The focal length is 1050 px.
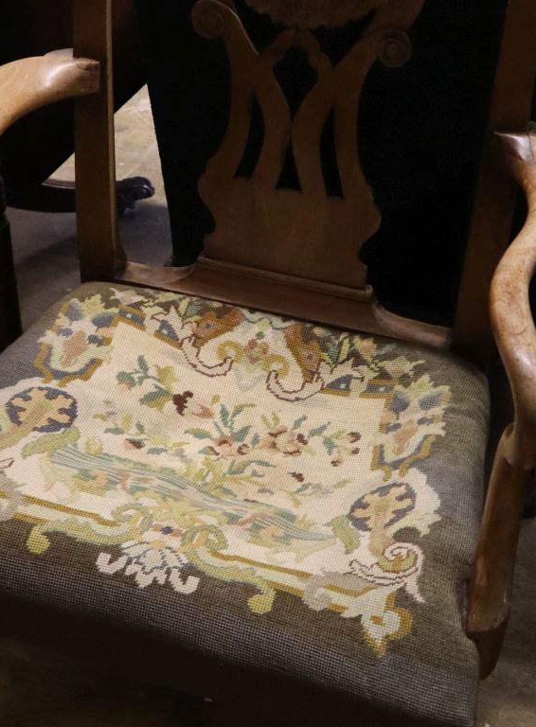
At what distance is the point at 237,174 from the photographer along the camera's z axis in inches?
48.2

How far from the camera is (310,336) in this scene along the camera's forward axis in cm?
114

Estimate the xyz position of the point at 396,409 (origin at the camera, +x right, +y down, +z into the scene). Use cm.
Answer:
(13, 5, 106)

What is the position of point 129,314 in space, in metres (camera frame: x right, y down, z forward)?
(-0.15, -0.05, 1.15)

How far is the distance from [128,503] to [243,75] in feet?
1.50

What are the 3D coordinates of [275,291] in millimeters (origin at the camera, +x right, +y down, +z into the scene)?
(8, -82, 1181)

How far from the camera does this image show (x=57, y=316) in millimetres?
1133

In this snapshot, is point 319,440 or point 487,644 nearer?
point 487,644

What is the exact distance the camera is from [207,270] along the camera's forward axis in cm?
120

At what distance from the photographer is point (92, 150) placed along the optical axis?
114cm

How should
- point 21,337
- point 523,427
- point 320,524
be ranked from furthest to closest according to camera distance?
point 21,337 → point 320,524 → point 523,427

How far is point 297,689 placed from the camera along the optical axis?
842 mm

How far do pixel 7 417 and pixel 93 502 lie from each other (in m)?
0.14

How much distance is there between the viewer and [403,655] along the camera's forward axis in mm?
827

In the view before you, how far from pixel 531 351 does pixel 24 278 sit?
1.38 metres

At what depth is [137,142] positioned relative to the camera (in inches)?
94.7

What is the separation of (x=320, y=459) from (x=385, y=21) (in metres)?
0.43

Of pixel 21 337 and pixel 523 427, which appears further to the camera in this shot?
pixel 21 337

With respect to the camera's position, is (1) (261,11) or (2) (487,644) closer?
(2) (487,644)

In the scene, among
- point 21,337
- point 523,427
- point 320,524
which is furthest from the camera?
point 21,337

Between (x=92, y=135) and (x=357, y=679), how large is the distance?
63 centimetres

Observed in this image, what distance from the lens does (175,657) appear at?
87 cm

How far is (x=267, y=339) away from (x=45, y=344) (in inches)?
9.3
